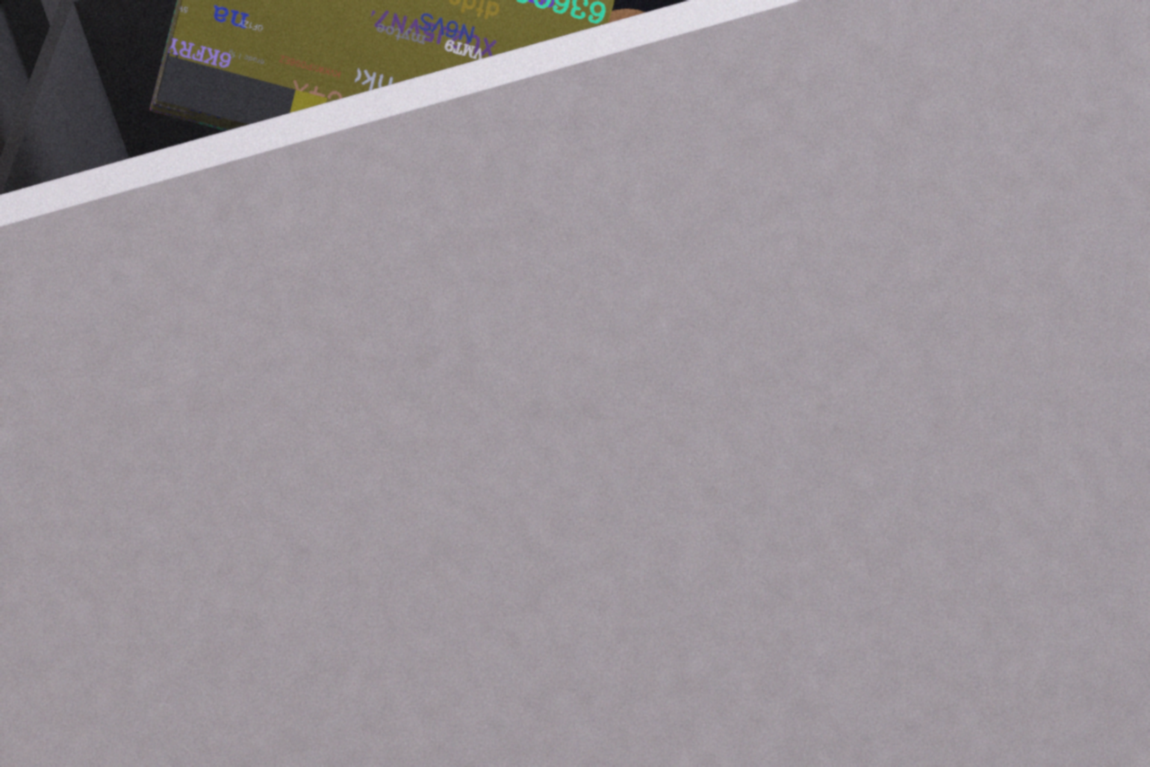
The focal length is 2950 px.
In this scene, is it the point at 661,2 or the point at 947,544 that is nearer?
the point at 947,544

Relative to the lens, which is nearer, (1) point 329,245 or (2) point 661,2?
(1) point 329,245

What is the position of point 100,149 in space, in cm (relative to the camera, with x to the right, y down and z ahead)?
(-28.9, -14.2, 179.3)

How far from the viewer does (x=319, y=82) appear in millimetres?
1523

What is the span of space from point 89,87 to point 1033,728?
1.021m

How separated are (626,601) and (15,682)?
0.181 meters

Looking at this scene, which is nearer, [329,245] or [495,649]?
[329,245]

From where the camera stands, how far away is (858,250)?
0.831 metres

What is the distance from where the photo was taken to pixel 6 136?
1.863m

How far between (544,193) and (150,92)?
41.79 inches

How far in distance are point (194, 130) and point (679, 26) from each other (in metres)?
1.084

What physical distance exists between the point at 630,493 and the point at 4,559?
18.1 centimetres

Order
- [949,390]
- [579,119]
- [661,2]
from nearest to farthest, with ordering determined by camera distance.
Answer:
[579,119]
[949,390]
[661,2]

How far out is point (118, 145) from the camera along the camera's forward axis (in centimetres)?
183.5

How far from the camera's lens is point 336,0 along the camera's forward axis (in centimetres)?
152.4

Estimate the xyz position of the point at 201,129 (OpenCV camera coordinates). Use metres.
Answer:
(-0.234, -0.159, 1.845)

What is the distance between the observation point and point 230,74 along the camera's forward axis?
1514 mm

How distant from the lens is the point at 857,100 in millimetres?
809

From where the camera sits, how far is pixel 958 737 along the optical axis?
36.22 inches

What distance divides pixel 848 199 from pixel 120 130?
1089 mm

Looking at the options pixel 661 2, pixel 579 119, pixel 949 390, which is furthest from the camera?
pixel 661 2

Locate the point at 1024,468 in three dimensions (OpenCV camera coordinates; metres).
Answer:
(0.133, 0.025, 0.875)

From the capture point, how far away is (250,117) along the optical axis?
1.516 m
